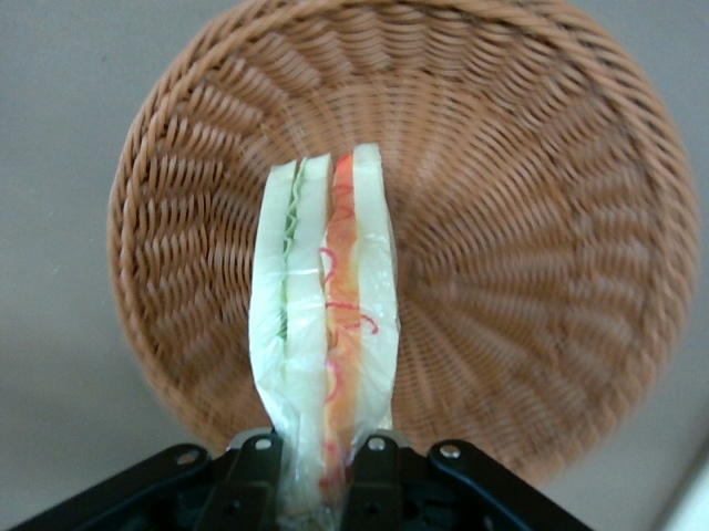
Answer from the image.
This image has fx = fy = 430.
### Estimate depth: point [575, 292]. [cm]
25.0 cm

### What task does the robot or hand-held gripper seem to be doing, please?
It seems to be moving a wrapped sandwich into or out of a wicker basket.

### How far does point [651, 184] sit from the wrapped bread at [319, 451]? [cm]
18.7 cm

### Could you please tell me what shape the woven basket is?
The woven basket is round.

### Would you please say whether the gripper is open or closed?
Closed around a wrapped item.

